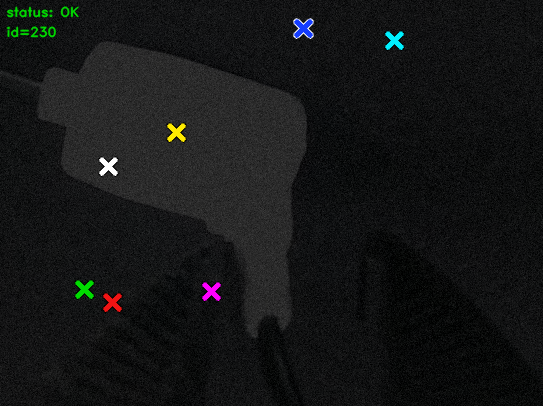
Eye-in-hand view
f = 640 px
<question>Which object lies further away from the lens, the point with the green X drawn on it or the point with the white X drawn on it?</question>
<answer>The point with the green X drawn on it.</answer>
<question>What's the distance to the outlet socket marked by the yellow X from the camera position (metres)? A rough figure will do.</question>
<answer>0.14 m.</answer>
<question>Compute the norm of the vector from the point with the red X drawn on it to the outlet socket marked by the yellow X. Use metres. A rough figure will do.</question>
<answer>0.08 m.</answer>
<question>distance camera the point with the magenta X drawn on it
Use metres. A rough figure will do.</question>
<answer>0.12 m.</answer>
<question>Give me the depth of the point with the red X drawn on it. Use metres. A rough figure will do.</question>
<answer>0.19 m.</answer>
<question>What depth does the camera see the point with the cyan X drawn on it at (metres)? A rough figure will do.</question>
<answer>0.14 m.</answer>
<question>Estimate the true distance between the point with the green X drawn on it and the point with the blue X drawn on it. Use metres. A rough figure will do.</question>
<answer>0.10 m.</answer>
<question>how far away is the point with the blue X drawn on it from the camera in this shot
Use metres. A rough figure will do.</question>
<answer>0.14 m.</answer>
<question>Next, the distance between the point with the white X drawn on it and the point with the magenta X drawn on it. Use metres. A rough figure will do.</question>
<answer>0.05 m.</answer>
